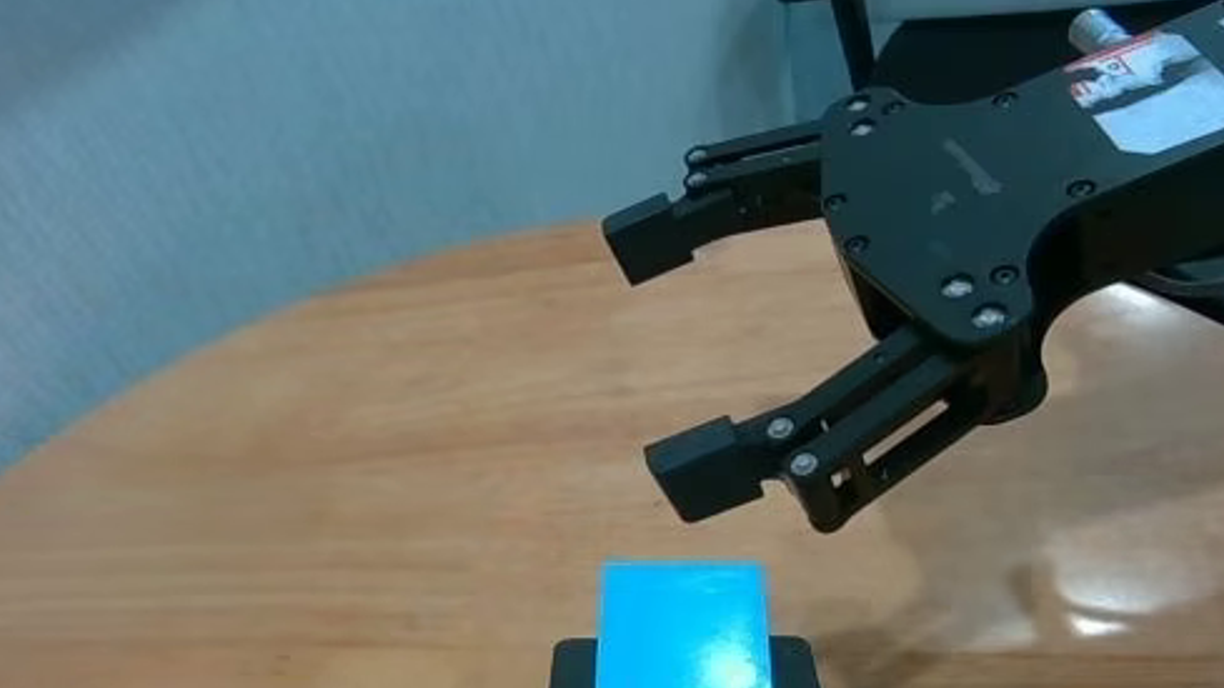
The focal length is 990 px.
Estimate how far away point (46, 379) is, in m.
0.459
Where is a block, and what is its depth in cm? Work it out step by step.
Pixel: (684, 626)
Edge pixels: (596, 677), (769, 681)
Apparent span = sqrt((769 - 596)**2 + (681 - 677)**2) = 173 px
Actual span ~ 2.8 cm
Depth = focal length * actual span / apparent span = 990 * 2.8 / 173 = 16.0 cm
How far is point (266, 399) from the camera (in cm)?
42.3
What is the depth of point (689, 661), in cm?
16.4
